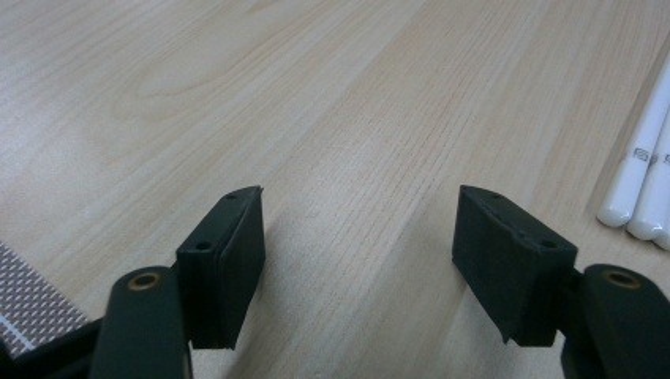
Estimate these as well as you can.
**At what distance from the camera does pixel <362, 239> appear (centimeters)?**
11.2

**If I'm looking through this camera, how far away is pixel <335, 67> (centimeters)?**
15.5

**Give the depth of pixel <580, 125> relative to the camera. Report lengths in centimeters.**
14.0

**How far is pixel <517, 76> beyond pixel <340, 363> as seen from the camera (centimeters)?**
6.1

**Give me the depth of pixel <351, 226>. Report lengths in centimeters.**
11.4

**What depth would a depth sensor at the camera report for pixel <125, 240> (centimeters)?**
11.0

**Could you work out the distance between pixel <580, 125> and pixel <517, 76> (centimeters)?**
3.4

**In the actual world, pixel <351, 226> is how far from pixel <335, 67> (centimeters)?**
7.9

